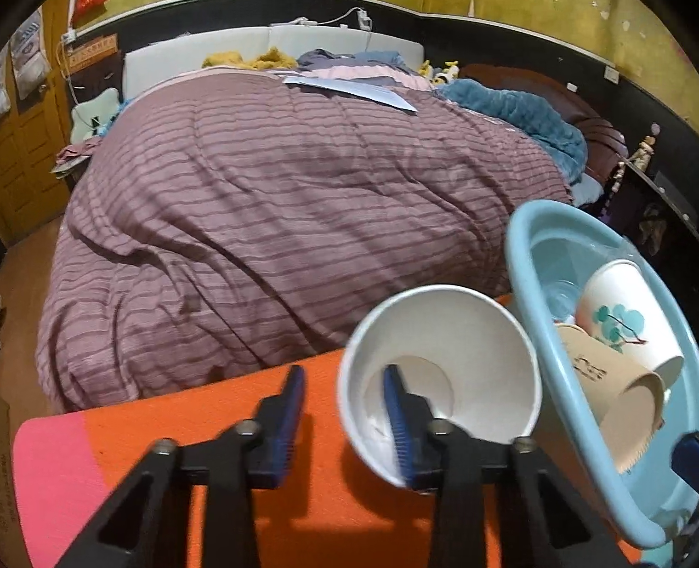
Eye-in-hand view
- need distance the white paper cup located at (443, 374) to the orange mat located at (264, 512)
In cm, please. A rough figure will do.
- About 12 centimeters.
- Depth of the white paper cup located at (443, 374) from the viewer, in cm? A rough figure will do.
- About 13 centimeters.
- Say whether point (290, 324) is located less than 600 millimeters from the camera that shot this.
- Yes.
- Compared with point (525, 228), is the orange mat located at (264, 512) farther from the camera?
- No.
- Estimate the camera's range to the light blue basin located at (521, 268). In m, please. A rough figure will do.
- About 0.11 meters.
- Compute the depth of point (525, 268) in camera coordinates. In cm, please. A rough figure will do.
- About 11 centimeters.
